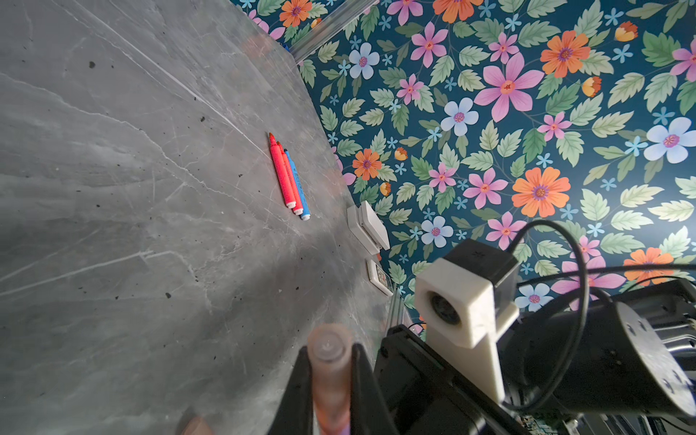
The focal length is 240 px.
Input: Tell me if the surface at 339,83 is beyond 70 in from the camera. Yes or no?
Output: no
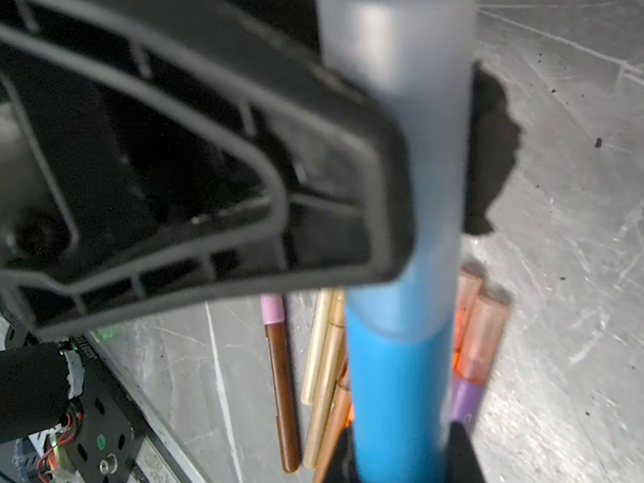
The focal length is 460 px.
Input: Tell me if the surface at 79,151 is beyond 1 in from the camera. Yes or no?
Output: yes
